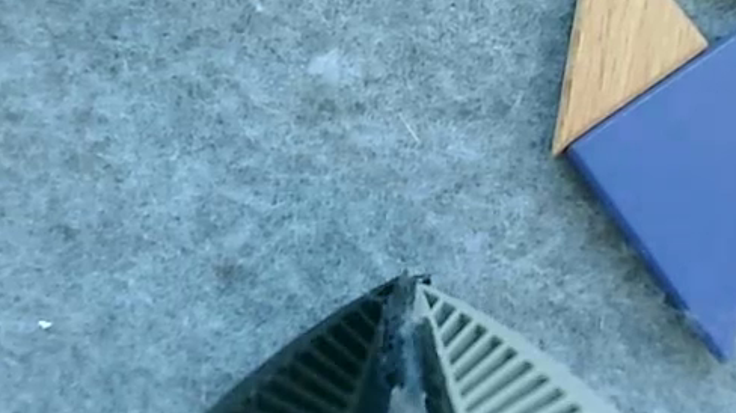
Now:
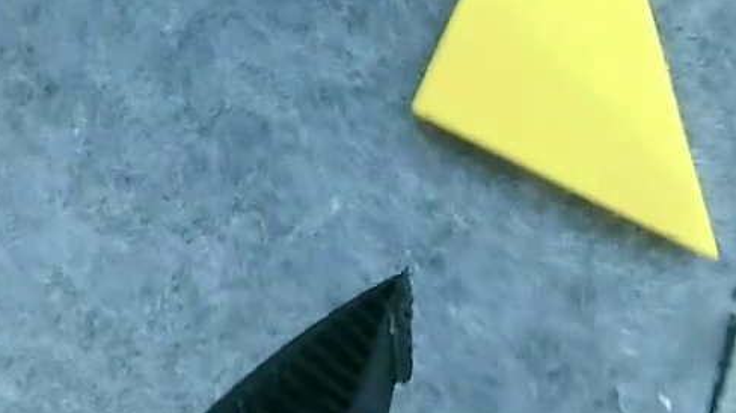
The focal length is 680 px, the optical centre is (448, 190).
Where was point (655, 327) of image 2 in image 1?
[23, 244]
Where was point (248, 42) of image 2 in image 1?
out of view
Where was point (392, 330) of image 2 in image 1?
on the gripper
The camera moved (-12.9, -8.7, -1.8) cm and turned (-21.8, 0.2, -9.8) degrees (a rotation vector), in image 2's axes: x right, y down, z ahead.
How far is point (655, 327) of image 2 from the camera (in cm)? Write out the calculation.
Match in image 1: (23, 244)
Lens distortion: small
Without the rotation = (23, 244) rotated by (21.8, -0.2, 9.8) degrees = (12, -101)
Shift in x = 12 − 655 = -643 px
Pixels from centre = 12 − 448 = -436 px
Depth = (focal length × move right − pixels from centre × move ahead) / shift = (680 × (-12.9) − (-436) × (-1.8)) / (-643) = (-8772 − 784.8) / (-643) = -9556.8 / (-643) = 14.9 cm
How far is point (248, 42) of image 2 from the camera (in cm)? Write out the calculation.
Match in image 1: out of view, so can't triangulate
Depth by eye ≈ 14.3 cm
